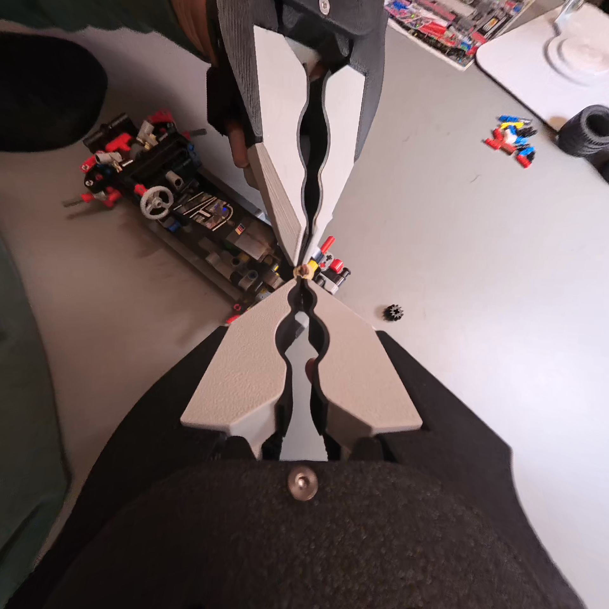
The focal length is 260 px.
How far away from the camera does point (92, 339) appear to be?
0.621 ft

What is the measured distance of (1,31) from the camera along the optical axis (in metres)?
0.25

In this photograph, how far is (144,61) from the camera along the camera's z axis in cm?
27.2

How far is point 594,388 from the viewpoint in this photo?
19.9cm

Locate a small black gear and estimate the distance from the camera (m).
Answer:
(394,311), 0.204 m

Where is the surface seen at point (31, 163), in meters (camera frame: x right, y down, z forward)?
(-0.244, -0.126, 0.229)

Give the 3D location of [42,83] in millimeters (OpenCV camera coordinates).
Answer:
(-238, -201, 232)

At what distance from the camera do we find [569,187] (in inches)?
10.06

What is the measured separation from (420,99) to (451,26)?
0.14m

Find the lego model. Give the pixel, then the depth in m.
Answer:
[158, 178], 0.183 m

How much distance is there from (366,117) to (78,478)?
0.920ft

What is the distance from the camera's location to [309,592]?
0.04 metres

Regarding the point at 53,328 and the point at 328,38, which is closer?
the point at 328,38

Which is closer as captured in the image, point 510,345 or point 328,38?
point 328,38

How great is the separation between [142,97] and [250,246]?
0.24m

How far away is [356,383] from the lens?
2.92 inches

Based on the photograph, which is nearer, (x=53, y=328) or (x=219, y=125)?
(x=219, y=125)

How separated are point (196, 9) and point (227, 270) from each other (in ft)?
0.46

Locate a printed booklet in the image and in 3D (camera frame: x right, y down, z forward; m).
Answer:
(438,26), at (0.167, -0.345, 0.317)

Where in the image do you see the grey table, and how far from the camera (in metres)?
(445, 263), 0.224 metres

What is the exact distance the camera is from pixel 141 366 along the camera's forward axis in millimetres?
186
